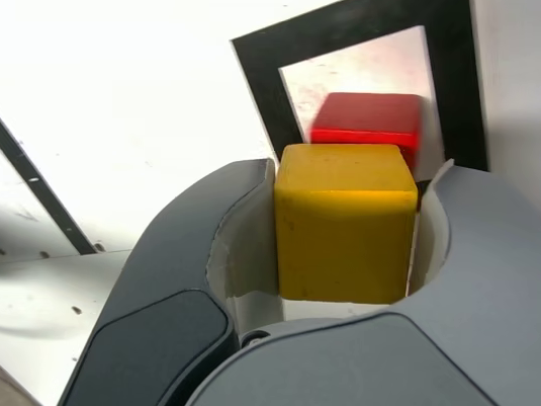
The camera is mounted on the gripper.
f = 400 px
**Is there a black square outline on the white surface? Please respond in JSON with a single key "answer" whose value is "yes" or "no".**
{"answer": "yes"}

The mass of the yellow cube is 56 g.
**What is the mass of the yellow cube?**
56 g

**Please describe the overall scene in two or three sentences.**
A grey gripper holds a yellow cube between its two jaws above a white surface. Beyond the yellow cube, a red block lies within a thick black square outline. Another black strip is visible on the left side of the scene.

**Now find how far the yellow cube located at (345, 222) is from the red cube located at (367, 122).**
5.4 centimetres

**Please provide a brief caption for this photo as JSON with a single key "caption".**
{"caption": "A grey gripper holding a yellow cube near a red block inside a black square outline"}

